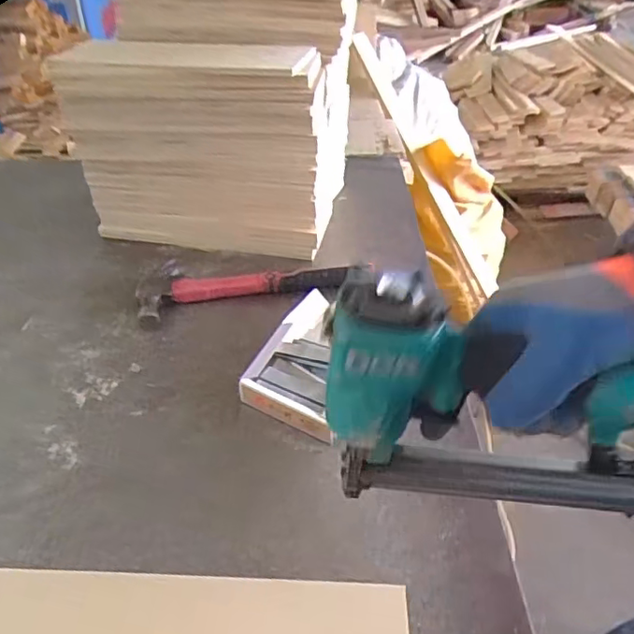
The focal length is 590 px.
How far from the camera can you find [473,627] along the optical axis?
492 mm

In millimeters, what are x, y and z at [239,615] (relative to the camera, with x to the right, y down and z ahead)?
(-38, 147, 289)

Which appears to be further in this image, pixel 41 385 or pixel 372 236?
pixel 372 236

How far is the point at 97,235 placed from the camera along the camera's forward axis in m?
0.971

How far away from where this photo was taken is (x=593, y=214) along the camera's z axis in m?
2.490

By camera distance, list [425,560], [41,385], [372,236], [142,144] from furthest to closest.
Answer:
[372,236] → [142,144] → [41,385] → [425,560]

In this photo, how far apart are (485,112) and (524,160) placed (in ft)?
0.815

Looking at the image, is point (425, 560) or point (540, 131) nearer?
point (425, 560)

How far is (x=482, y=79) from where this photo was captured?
2598 millimetres

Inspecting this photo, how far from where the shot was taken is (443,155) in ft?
5.092

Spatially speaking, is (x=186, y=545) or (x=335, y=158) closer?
(x=186, y=545)

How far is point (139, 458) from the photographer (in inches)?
24.18

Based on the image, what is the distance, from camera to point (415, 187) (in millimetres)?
1541

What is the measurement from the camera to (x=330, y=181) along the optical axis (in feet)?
3.297

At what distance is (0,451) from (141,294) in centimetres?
26.5

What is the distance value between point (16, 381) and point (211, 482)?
0.275m

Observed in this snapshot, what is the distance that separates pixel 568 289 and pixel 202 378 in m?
0.480

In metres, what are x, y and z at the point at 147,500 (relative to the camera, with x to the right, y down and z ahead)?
(-0.167, 0.181, 0.580)

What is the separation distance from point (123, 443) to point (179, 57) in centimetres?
55.7

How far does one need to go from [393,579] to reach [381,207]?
699 mm

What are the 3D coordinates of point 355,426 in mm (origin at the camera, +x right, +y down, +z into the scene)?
(23, 65, 345)

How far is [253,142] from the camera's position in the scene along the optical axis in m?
0.811

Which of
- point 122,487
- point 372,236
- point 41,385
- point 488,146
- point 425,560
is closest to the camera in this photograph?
point 425,560
